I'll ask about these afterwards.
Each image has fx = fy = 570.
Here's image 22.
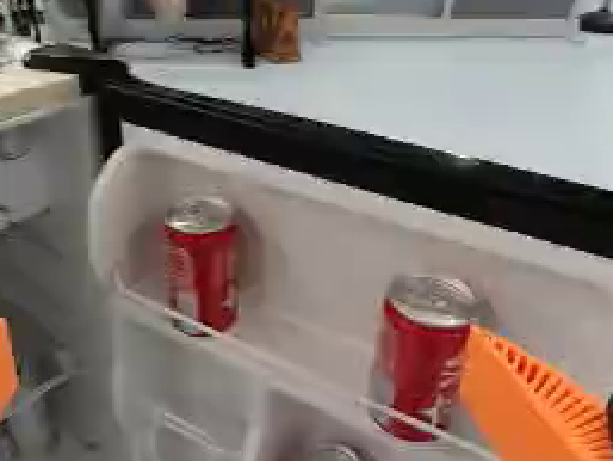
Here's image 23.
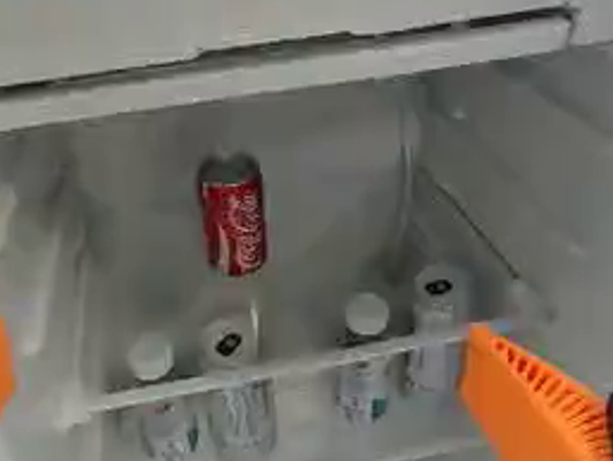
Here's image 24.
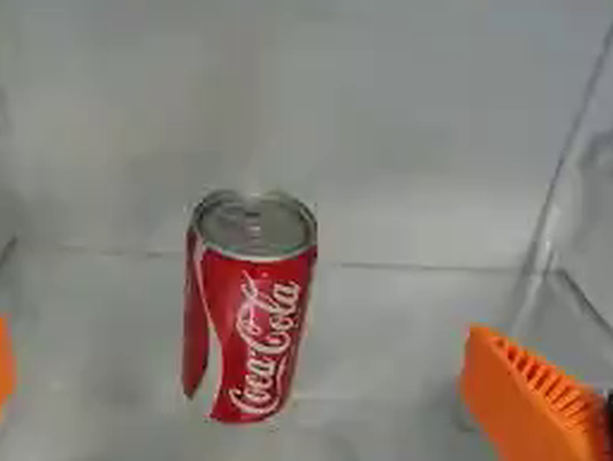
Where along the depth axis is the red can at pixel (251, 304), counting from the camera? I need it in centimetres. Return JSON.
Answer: {"estimate_cm": 25.7}
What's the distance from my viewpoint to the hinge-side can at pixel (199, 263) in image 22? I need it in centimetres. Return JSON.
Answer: {"estimate_cm": 42.4}
